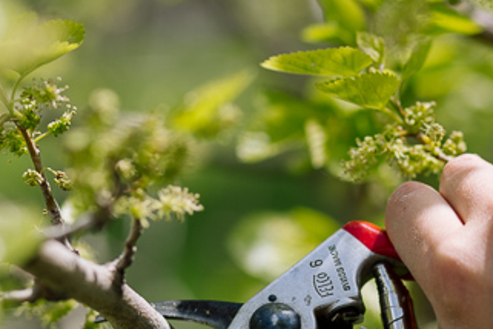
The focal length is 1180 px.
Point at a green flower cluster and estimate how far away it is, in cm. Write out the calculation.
Pixel: (406, 146)
Edge pixels: (343, 165), (459, 132)
Size in the image = sqrt((459 - 343)^2 + (165 - 132)^2) = 121 px
True size ≈ 3.9 cm
Depth = focal length * true size / size in the image = 1180 * 3.9 / 121 = 38.0 cm
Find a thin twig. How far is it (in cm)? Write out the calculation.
Pixel: (43, 183)
Edge pixels: (20, 125), (74, 251)
Size in the image = sqrt((74 - 20)^2 + (251 - 125)^2) = 137 px
True size ≈ 4.0 cm
Depth = focal length * true size / size in the image = 1180 * 4.0 / 137 = 34.5 cm
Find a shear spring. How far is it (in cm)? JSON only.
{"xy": [397, 315], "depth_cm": 38.3}
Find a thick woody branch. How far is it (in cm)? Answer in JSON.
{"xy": [99, 291], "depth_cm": 33.0}
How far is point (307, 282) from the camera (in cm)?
39.4
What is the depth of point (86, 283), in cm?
32.5
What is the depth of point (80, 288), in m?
0.325
